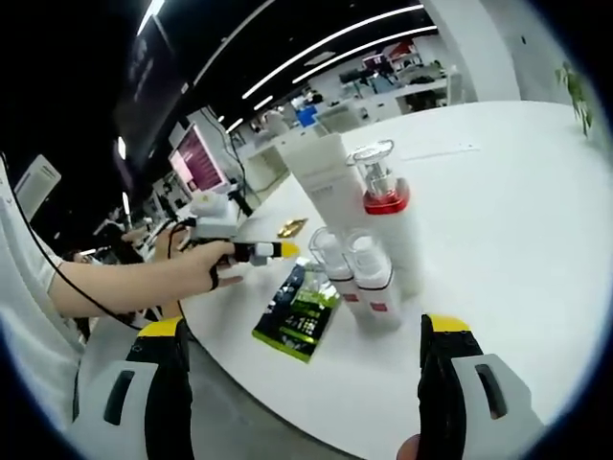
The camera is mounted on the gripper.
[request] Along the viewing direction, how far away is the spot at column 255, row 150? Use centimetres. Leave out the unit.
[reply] 351.8
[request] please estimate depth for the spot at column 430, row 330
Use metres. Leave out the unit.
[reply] 0.077
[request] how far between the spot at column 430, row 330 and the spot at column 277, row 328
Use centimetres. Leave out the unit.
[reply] 23.3
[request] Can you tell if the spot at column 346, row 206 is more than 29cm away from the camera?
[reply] nope
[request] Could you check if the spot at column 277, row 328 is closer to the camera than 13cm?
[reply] nope
